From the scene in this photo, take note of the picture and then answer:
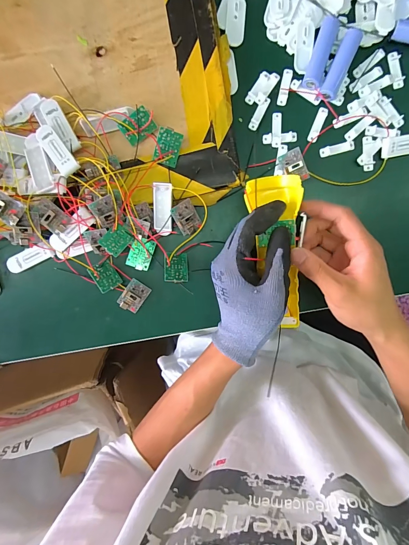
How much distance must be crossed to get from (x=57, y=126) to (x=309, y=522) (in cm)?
41.2

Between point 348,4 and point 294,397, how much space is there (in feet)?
1.37

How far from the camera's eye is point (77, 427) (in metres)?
0.62

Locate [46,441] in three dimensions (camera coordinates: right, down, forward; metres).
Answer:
(-0.320, 0.344, 0.602)

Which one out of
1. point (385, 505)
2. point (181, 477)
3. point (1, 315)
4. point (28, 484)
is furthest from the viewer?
point (28, 484)

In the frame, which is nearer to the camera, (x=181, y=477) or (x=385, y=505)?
(x=385, y=505)

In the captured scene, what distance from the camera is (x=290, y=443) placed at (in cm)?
27.9

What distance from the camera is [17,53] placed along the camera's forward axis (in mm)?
318

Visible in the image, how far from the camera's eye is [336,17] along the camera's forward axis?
30.2 cm

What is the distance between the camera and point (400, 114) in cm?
31.8

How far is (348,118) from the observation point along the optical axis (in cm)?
32.1

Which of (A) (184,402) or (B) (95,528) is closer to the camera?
(B) (95,528)

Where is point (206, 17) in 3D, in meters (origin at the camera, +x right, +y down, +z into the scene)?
(0.002, -0.261, 0.304)

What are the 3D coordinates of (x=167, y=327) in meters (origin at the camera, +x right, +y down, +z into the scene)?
(-0.045, 0.068, 0.361)

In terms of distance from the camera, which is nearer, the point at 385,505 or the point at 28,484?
the point at 385,505

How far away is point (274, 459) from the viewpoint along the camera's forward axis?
27.1 cm

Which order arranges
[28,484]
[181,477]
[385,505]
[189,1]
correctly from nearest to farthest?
[385,505] < [181,477] < [189,1] < [28,484]

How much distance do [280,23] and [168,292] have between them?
312 millimetres

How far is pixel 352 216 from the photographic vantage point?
0.912ft

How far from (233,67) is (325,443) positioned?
384 millimetres

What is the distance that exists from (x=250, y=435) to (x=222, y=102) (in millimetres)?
349

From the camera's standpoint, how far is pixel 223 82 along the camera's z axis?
0.31 m

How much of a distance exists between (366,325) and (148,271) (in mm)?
236
